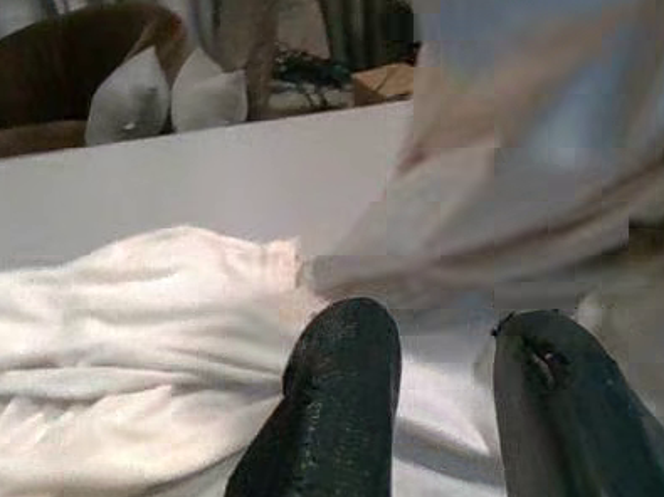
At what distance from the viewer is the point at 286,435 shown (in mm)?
66

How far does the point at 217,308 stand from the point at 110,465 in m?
0.134

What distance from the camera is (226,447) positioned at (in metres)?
0.306

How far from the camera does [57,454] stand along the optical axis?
0.296m

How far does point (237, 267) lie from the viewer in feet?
1.554

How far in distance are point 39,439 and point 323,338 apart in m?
0.268

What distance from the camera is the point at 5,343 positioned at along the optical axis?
39.3cm

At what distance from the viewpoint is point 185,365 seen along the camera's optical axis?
34.8cm

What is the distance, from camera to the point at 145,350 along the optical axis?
36.8 cm

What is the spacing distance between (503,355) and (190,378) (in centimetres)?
27.5

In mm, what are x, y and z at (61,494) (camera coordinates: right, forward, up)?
(-107, 275, -98)

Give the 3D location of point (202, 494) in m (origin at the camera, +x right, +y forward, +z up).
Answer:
(-0.056, 0.294, -0.106)

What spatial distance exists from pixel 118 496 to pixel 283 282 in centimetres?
18.8

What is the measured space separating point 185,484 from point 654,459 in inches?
10.61

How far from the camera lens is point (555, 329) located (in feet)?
0.268

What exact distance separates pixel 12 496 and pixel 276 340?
0.137m

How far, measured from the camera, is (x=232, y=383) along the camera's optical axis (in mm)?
339

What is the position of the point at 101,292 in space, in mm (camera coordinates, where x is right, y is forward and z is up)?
(-145, 443, -29)
